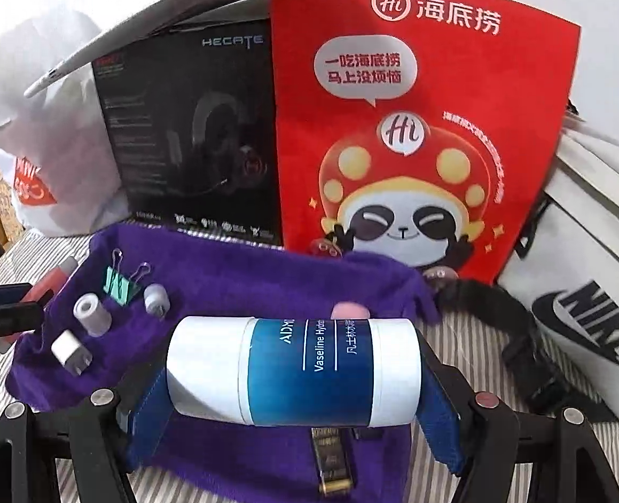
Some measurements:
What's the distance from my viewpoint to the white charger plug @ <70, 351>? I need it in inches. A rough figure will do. 9 in.
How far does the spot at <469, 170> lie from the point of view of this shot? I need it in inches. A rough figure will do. 9 in.
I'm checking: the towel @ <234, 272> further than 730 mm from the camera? No.
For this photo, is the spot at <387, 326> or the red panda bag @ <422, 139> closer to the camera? The spot at <387, 326>.
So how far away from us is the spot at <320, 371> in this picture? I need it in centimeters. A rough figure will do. 9 cm.
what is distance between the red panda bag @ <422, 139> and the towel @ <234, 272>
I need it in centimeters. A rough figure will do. 21 cm.
